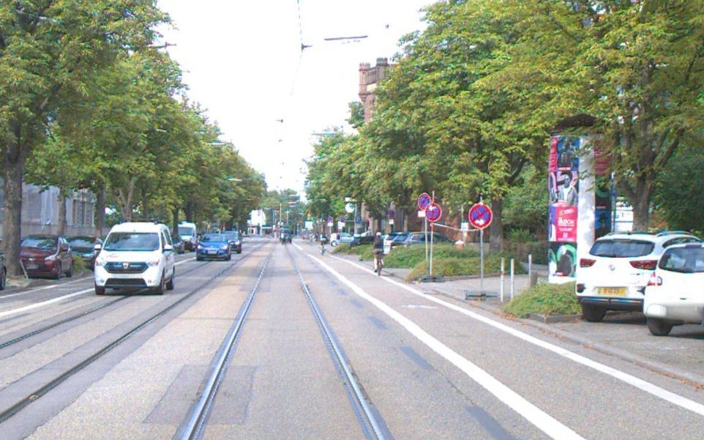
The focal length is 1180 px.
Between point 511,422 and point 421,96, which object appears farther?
point 421,96

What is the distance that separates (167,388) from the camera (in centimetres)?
1149

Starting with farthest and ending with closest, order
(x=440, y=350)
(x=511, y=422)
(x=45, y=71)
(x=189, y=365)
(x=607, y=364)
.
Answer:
1. (x=45, y=71)
2. (x=440, y=350)
3. (x=607, y=364)
4. (x=189, y=365)
5. (x=511, y=422)

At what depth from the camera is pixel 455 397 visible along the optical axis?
11.4 metres

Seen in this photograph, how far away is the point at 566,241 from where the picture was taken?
97.4 ft

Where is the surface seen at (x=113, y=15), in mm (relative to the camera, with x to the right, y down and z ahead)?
(-7147, -5846, 35102)

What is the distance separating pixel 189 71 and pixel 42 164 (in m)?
21.9

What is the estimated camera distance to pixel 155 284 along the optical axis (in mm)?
29623

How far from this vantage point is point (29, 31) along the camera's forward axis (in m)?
36.3

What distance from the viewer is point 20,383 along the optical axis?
38.4ft

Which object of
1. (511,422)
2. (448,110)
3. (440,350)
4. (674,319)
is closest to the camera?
(511,422)

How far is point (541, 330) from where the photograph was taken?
810 inches

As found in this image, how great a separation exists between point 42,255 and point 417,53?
15.7 m

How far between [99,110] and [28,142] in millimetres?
9523

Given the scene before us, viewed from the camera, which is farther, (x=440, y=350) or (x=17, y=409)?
(x=440, y=350)

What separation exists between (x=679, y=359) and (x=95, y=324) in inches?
369

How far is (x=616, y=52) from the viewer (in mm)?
23902

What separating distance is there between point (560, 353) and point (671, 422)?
596 cm

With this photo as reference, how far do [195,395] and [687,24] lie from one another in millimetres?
19899

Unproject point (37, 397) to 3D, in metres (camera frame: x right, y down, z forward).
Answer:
(-2.92, 1.58, 10.86)

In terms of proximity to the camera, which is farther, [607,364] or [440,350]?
[440,350]

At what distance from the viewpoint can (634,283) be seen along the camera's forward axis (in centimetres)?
2146

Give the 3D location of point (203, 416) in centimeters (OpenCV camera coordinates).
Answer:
(-124, 155, 976)
